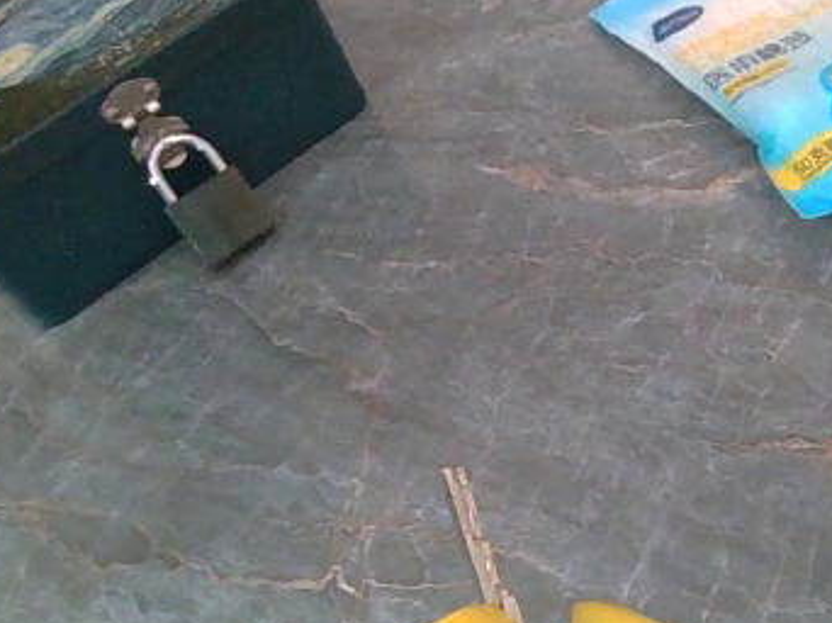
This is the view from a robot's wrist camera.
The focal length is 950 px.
If this photo were cut into a left photo and a right photo, which one, left or right, would the padlock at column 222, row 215 mostly be missing from?
right
Which way, right or left, should you tell someone standing behind the camera and facing the same way to turn so the padlock is straight ahead?
left
